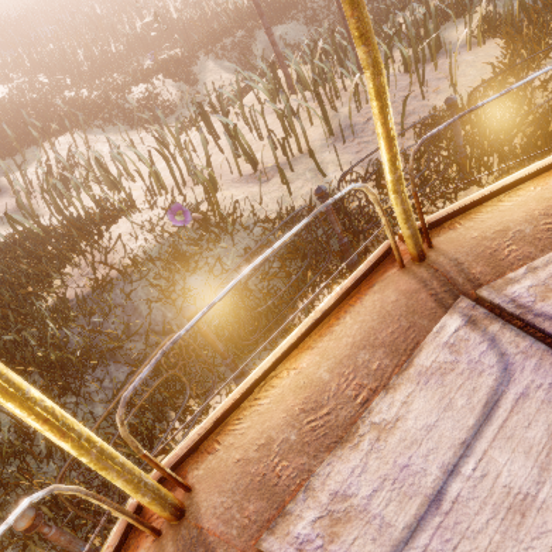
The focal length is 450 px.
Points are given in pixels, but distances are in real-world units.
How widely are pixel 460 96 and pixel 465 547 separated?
8.39 metres

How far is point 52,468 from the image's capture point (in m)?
5.28

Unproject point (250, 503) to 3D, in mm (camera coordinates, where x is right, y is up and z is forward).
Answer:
(-109, -1041, 1997)

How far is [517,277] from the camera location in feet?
7.63

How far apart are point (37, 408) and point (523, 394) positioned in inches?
74.0

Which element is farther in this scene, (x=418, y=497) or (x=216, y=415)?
(x=216, y=415)

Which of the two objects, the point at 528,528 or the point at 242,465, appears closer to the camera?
the point at 528,528

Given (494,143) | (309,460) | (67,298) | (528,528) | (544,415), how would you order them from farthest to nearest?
(67,298) > (494,143) > (309,460) > (544,415) > (528,528)

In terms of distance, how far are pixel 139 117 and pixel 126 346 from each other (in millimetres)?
12426

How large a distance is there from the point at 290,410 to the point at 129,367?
435 centimetres

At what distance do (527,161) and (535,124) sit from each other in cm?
58

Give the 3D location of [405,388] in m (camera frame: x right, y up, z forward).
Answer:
(0.64, -0.55, 2.09)

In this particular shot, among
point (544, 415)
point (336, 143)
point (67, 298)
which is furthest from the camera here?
point (336, 143)

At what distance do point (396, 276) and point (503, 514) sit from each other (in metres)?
1.48

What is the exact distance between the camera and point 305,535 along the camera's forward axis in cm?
179

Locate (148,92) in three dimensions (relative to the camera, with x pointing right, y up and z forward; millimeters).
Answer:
(-4326, 6367, 17380)

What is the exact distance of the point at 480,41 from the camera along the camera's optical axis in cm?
970

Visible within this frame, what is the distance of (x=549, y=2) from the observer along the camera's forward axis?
8.92 metres

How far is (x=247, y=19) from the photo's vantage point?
18.8 metres

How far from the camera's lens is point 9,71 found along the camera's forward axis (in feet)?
94.7

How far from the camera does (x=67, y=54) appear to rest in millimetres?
26756

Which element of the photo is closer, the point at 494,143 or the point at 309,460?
the point at 309,460

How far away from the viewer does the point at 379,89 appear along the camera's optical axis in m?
2.16
